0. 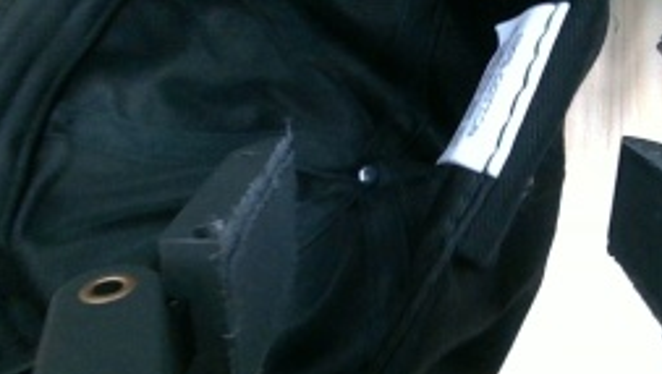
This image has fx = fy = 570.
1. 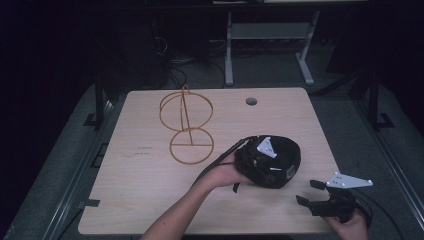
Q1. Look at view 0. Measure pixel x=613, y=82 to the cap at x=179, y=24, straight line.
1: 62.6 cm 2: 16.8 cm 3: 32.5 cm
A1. 2

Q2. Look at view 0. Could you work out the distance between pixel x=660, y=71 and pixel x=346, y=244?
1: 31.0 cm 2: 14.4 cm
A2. 2

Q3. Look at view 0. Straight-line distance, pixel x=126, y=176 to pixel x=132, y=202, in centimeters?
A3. 1.0 cm

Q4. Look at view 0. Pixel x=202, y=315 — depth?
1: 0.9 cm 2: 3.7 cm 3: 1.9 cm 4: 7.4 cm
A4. 4

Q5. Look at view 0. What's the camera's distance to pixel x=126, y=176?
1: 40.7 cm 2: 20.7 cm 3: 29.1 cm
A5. 2

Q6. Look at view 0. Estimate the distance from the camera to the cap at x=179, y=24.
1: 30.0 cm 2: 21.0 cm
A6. 2

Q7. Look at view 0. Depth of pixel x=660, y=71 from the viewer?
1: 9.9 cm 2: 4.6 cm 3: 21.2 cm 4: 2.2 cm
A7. 3

